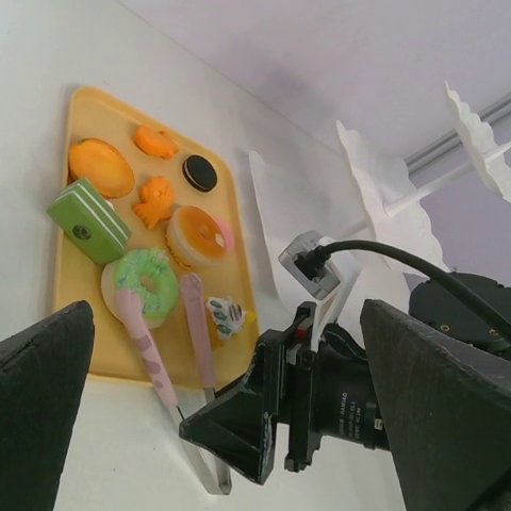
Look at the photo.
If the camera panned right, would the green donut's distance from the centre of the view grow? yes
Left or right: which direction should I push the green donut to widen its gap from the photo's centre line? left
